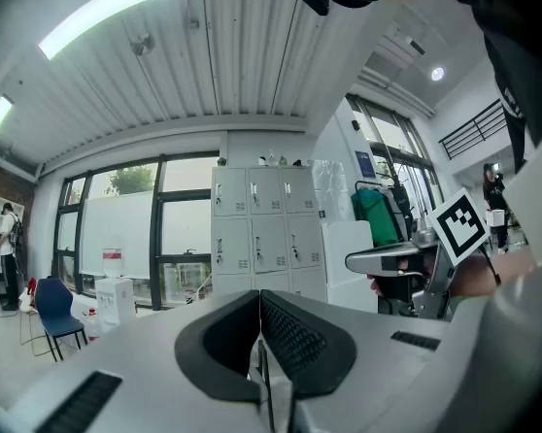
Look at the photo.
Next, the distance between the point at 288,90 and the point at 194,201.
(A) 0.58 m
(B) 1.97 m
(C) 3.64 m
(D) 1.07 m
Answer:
B
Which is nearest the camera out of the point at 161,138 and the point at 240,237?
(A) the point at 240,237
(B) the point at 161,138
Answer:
A
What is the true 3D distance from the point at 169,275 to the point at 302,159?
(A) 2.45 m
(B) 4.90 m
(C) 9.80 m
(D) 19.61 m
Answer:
A
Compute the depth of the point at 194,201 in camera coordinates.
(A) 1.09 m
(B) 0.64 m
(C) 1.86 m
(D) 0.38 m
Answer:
C
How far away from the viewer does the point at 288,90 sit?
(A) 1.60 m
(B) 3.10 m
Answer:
A
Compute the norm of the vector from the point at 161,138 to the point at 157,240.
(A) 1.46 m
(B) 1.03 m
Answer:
A
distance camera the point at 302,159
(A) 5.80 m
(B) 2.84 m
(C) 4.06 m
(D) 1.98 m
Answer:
D
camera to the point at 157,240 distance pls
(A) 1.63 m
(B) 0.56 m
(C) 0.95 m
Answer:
A
